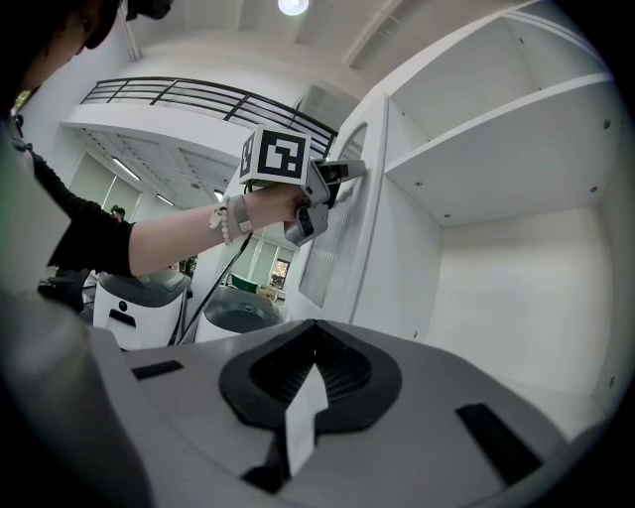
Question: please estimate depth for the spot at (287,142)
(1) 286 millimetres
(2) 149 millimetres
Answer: 2

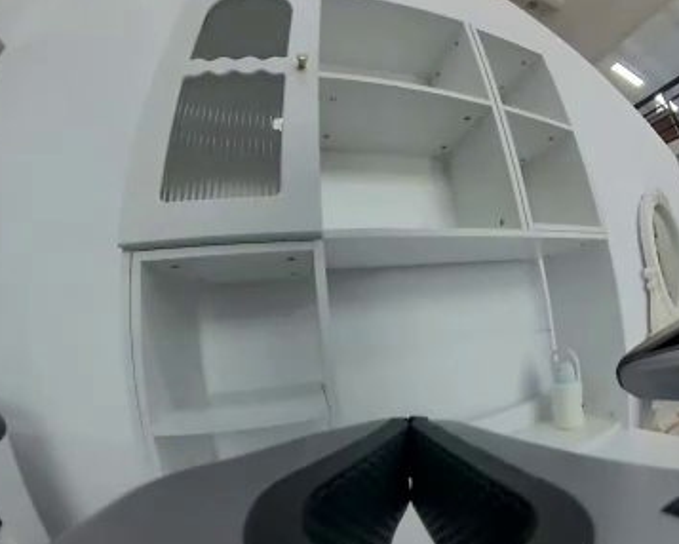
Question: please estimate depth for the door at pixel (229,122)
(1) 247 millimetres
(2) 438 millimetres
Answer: 2

